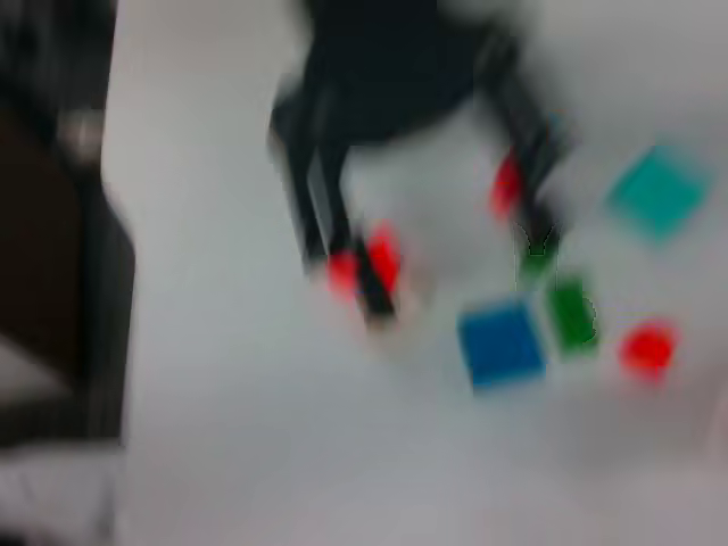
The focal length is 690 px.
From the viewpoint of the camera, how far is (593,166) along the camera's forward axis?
31.6cm

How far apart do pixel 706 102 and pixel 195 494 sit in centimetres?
28.6

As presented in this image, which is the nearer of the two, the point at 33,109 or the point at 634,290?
the point at 634,290

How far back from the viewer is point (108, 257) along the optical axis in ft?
3.98

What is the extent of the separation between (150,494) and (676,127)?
0.28 m

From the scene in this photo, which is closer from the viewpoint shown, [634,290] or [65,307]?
[634,290]

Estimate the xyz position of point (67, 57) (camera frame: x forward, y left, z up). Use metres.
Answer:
(1.266, 0.552, 0.400)

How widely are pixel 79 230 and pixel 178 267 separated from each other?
3.240 ft

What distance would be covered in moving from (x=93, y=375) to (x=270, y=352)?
941 mm

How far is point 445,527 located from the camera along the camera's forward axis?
0.28 metres

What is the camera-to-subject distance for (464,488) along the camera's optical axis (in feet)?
0.92

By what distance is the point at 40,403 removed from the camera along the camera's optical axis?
1144 millimetres

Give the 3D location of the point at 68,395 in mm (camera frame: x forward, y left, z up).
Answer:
(1142, 496, -194)

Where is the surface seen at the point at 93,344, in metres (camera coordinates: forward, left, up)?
(1.167, 0.466, -0.113)

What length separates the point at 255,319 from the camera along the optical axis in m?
0.32

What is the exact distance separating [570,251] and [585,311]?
0.03 m

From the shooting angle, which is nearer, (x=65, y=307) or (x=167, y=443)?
(x=167, y=443)

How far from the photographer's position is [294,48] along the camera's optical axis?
0.36 metres

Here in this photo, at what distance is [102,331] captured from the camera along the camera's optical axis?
3.842ft

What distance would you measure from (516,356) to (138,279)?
18.0cm

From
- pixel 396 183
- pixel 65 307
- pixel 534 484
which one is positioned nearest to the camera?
pixel 534 484

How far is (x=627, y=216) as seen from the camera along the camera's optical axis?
30.6 centimetres

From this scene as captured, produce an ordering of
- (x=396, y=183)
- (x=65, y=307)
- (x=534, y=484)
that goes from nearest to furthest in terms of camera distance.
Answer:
(x=534, y=484)
(x=396, y=183)
(x=65, y=307)
